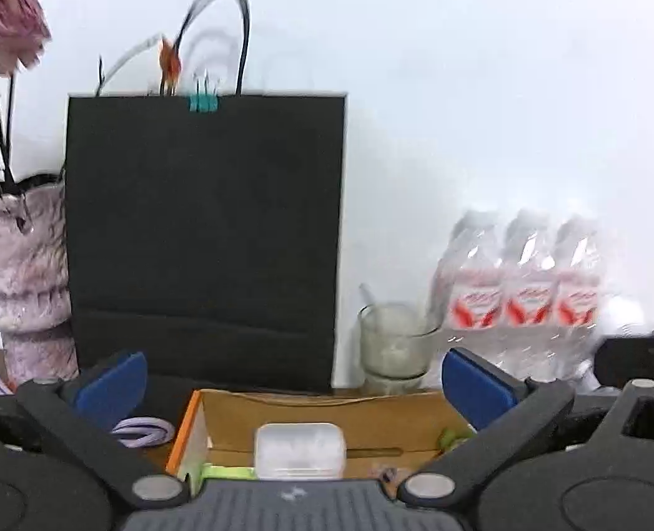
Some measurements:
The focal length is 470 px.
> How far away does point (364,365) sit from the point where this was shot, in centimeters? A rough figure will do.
48 cm
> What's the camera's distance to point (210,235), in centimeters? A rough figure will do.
38 cm
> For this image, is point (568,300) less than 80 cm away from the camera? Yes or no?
yes
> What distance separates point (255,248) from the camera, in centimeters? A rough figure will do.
38 cm
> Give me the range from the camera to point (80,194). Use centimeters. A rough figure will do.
36 cm
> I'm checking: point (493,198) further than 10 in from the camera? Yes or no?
yes
